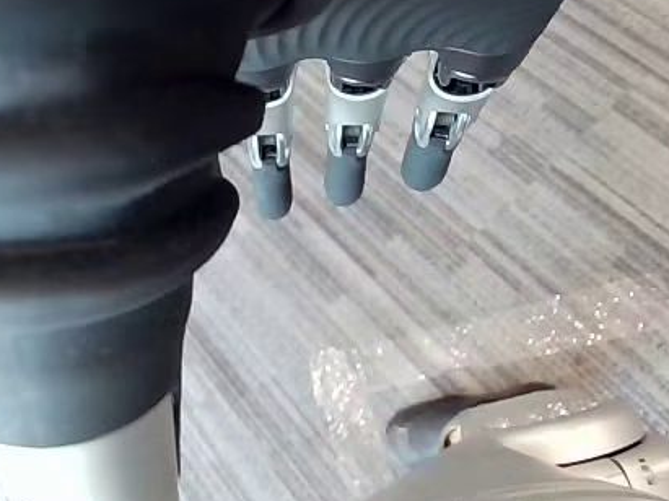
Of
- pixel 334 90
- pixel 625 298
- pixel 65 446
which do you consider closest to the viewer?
pixel 65 446

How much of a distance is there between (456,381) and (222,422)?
29.1cm

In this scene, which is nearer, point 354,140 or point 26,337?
point 26,337

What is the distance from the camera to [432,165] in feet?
0.579

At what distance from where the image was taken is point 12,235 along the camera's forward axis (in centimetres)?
5.1

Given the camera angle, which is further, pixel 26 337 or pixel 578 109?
pixel 578 109

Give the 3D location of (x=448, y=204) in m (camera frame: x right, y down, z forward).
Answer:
(0.134, -0.055, 0.594)

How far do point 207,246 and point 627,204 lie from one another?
1.950 ft

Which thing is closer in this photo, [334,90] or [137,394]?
[137,394]

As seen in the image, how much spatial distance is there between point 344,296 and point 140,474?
526mm

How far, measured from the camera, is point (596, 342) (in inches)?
21.61

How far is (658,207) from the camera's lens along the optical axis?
552 millimetres

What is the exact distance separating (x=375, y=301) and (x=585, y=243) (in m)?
0.235

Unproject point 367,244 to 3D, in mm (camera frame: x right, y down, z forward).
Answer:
(40, -7, 608)

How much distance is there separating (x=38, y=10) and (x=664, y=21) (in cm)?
70.0

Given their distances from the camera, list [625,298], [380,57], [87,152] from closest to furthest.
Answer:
1. [87,152]
2. [380,57]
3. [625,298]

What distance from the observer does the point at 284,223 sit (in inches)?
24.89

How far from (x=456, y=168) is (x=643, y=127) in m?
0.197

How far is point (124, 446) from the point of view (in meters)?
0.078

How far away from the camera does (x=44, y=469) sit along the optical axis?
0.245 feet

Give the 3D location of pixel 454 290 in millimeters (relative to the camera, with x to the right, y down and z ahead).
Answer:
(137, 45, 582)

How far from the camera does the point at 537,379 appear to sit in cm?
55.4

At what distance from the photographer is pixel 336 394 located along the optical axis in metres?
0.595
